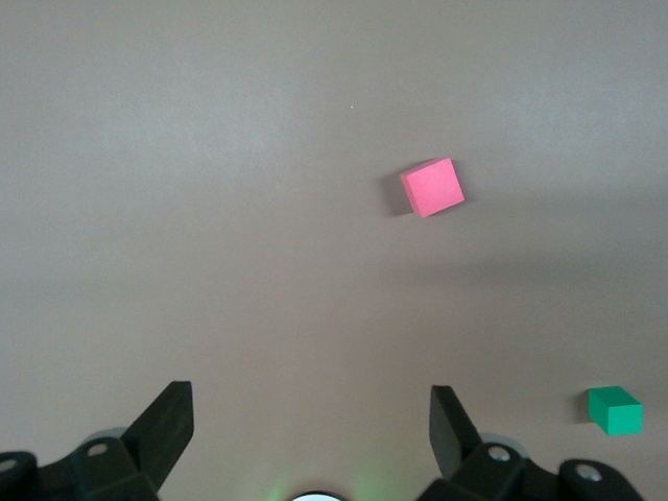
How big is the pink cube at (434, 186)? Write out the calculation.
Actual span ≈ 6.5 cm
Edges: (408, 196), (456, 178)
Span in pixels = sqrt((456 - 408)^2 + (196 - 178)^2) = 51 px
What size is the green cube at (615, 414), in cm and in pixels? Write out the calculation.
Actual span ≈ 7.2 cm
Edges: (615, 386), (615, 434)
Span in pixels = 434 - 386 = 48 px
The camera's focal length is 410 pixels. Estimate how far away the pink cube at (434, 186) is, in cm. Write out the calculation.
Depth = focal length * actual span / span in pixels = 410 * 6.5 / 51 = 52.3 cm
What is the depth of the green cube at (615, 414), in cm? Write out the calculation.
Depth = focal length * actual span / span in pixels = 410 * 7.2 / 48 = 61.5 cm
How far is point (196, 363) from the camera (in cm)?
64.6
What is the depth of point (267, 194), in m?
0.584
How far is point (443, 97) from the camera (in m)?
0.550
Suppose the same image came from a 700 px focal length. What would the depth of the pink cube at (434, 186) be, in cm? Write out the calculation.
Depth = focal length * actual span / span in pixels = 700 * 6.5 / 51 = 89.2 cm
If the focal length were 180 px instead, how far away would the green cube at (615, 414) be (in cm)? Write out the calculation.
Depth = focal length * actual span / span in pixels = 180 * 7.2 / 48 = 27.0 cm
